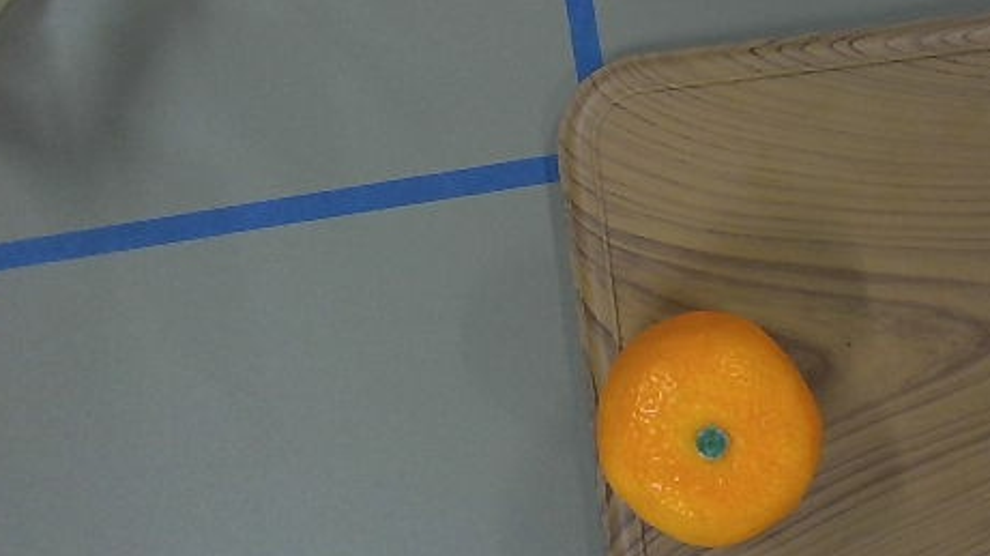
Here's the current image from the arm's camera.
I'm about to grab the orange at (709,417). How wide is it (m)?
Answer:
0.068 metres
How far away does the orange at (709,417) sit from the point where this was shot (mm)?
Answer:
295 millimetres
